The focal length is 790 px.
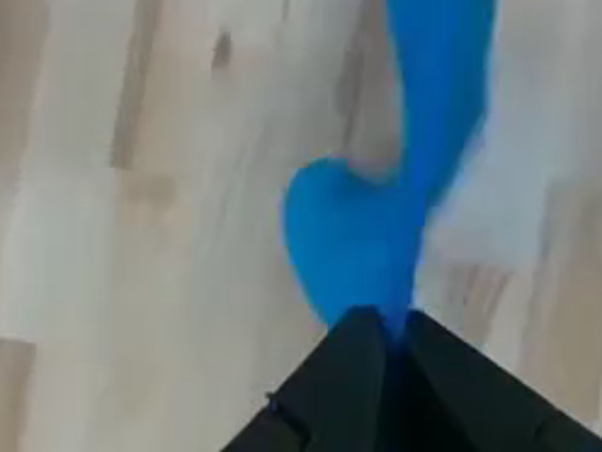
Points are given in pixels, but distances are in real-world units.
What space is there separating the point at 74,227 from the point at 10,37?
0.103m

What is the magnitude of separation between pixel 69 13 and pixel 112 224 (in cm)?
11.1

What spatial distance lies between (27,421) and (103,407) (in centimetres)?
4.0

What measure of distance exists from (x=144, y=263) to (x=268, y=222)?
67 mm

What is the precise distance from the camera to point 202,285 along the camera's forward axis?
400mm

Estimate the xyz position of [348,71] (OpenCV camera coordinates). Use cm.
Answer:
(2.4, -7.8, 39.3)

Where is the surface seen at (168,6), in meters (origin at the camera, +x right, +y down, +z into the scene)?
(-0.067, -0.112, 0.399)

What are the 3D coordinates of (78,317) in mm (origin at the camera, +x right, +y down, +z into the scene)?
(-113, 46, 404)

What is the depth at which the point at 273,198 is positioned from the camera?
0.397m

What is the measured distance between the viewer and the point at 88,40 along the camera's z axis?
0.402 m

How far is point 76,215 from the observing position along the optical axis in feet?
1.324

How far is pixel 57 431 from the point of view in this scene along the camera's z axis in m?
0.406

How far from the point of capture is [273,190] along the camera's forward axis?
39.6 centimetres

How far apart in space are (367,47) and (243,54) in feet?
0.205

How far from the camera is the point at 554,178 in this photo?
1.268 feet

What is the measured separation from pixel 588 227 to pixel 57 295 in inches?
10.62

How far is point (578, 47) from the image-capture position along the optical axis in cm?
38.5

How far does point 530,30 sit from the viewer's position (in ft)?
1.267
